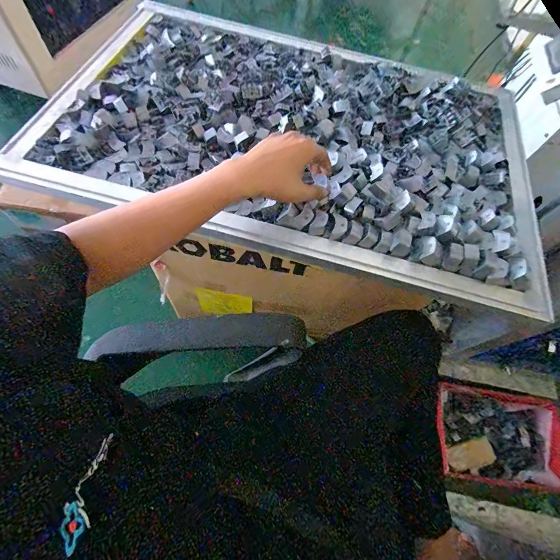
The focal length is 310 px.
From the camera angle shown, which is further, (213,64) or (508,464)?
(508,464)

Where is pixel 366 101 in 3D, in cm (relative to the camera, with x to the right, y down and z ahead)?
(16.7, -34.7, 60.5)

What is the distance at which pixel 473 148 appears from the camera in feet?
1.991

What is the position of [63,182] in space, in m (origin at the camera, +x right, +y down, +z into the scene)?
(-0.335, -0.151, 0.474)

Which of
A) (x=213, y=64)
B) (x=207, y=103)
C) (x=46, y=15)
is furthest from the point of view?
(x=46, y=15)

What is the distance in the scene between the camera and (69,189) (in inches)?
18.60

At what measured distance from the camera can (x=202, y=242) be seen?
51.0 centimetres

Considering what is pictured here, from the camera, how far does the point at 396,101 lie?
634 millimetres

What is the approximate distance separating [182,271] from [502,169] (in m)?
0.645

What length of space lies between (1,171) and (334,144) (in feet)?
1.754

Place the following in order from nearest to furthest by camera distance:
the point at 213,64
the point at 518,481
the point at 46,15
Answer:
the point at 213,64, the point at 518,481, the point at 46,15

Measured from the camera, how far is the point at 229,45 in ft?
2.276

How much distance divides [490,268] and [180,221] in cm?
43.6

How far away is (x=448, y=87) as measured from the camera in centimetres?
64.9

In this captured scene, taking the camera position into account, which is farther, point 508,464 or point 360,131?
point 508,464

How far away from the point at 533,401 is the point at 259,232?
1.028 meters

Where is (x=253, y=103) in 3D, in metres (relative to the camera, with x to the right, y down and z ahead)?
(-0.051, -0.333, 0.581)

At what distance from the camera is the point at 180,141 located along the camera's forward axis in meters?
0.517

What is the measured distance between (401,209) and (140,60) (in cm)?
59.2

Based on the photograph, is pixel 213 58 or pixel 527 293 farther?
pixel 213 58

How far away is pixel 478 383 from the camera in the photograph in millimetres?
1026

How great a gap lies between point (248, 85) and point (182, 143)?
0.198 metres

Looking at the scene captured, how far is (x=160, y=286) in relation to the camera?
64.6 centimetres
